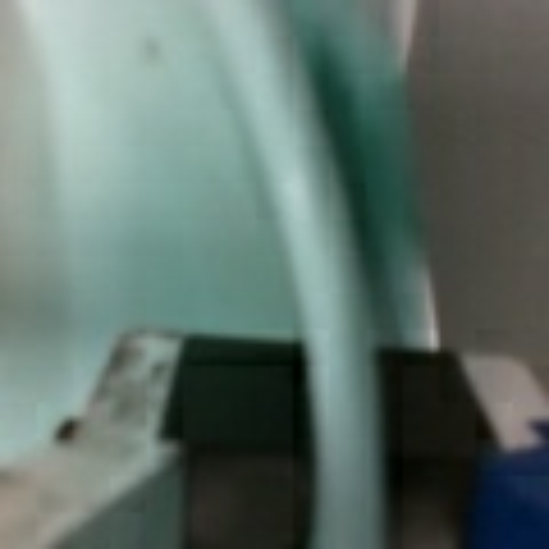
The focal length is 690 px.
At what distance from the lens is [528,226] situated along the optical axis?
15.0 centimetres

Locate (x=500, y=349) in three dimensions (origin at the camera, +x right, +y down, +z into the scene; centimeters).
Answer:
(4.8, 1.3, 16.2)

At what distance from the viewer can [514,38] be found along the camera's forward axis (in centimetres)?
13.7

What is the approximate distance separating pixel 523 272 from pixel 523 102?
3.7 centimetres

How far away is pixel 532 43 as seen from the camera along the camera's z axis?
0.136 meters

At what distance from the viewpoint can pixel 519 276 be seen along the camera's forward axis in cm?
15.5

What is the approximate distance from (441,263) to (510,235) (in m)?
0.016

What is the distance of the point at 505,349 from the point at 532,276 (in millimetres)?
19

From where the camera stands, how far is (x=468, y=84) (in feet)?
0.467

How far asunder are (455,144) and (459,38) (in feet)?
0.068

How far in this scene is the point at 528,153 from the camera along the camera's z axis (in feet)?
0.472

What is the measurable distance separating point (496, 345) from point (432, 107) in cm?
5.7

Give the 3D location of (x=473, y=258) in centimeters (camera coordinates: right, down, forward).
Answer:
(4.0, -0.9, 15.7)

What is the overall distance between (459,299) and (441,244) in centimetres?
1.4

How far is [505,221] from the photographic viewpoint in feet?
0.496

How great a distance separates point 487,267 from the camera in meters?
0.157

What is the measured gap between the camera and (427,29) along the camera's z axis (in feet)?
0.462

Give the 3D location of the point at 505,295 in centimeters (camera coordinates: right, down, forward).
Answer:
(4.7, 0.0, 15.8)
